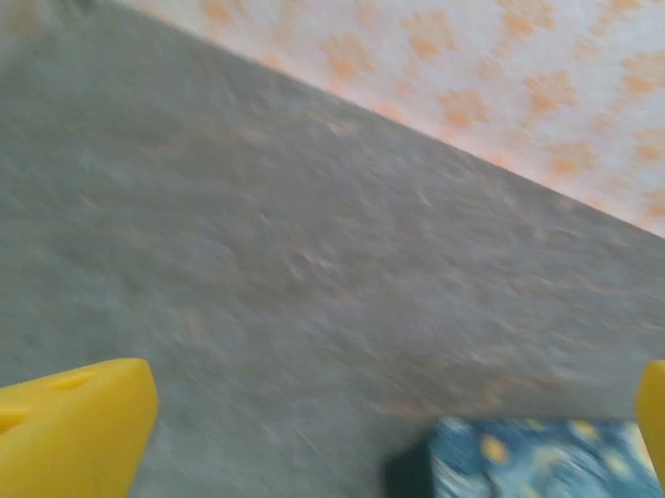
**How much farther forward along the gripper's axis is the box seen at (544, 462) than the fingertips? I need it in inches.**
around 4.4 inches

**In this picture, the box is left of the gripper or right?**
right

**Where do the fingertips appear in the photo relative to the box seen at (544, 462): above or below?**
above

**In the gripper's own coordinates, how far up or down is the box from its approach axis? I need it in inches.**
7.0 inches down

